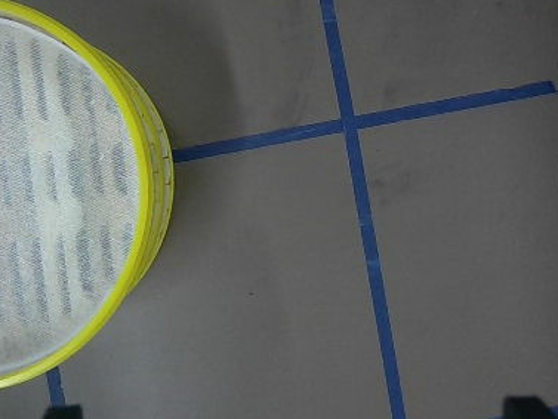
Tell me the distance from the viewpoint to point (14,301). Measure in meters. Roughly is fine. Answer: 0.42 m
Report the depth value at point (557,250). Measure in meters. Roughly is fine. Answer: 0.52 m
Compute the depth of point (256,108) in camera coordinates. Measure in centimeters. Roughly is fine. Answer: 49 cm
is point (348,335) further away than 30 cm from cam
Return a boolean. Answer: true
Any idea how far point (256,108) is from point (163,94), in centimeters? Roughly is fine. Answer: 7 cm
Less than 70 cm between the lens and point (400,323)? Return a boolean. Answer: true
